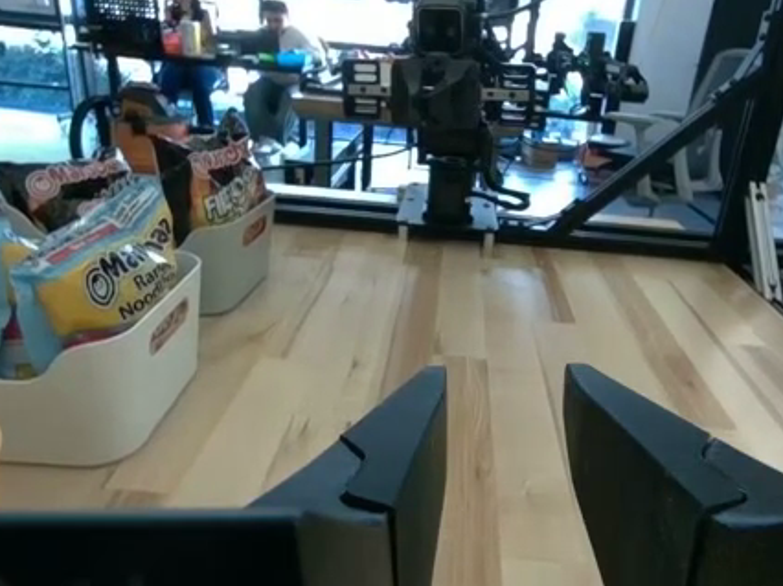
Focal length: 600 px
The packet at pixel (98, 274) — how wide is it in reality? Measure in millimetres. A rough figure will do. Digits only.
Answer:
61
what is distance of the packet at pixel (98, 274) to the camera
Measure in millimetres. A rough figure will do. Digits only.
Answer:
306
